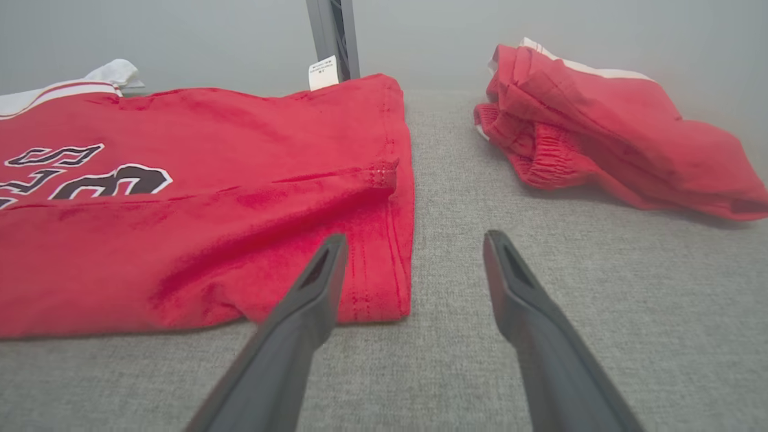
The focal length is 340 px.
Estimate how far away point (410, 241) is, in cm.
16.6
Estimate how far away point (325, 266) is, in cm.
9.3
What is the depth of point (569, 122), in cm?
18.0
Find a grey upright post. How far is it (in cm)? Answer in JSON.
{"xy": [323, 7], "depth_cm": 52.8}
